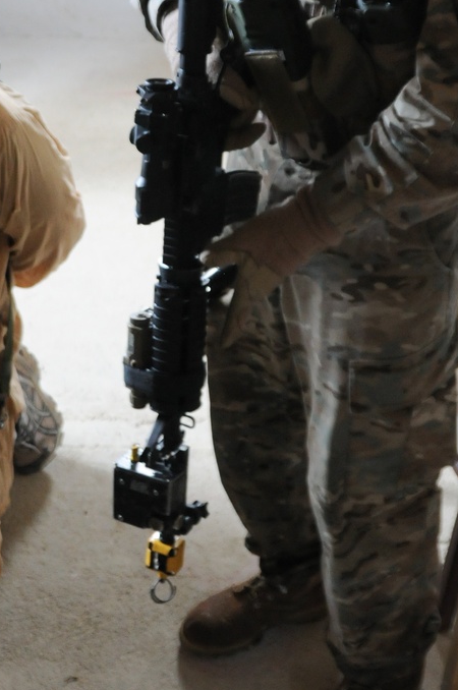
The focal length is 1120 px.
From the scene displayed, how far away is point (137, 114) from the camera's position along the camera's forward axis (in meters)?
1.21

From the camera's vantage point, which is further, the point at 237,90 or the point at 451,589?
the point at 451,589

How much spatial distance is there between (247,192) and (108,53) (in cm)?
326

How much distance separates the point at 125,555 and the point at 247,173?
1027 mm

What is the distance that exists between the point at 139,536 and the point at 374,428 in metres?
0.80

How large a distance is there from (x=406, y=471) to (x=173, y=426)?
38cm

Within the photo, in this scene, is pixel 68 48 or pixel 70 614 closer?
pixel 70 614

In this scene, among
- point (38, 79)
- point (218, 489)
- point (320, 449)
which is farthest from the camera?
point (38, 79)

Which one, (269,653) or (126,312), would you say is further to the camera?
(126,312)

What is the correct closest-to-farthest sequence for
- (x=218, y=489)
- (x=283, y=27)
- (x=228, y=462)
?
(x=283, y=27) < (x=228, y=462) < (x=218, y=489)

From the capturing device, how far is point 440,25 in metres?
1.14

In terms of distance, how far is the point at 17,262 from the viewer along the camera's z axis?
188cm

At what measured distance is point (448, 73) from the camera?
45.4 inches

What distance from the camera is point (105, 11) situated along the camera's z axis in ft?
14.7

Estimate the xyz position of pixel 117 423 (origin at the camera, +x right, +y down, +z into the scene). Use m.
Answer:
(-0.24, 0.17, 2.46)

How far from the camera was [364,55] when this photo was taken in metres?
1.28

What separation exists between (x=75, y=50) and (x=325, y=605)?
2997 mm

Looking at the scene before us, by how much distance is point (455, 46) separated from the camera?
3.74 feet

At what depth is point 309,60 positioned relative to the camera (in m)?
1.27

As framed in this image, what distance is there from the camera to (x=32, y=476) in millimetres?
2285

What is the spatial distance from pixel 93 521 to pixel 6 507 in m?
0.19

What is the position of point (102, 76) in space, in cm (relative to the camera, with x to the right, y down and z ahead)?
(-48, -102, 414)

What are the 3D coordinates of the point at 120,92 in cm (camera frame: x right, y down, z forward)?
(-40, -93, 402)
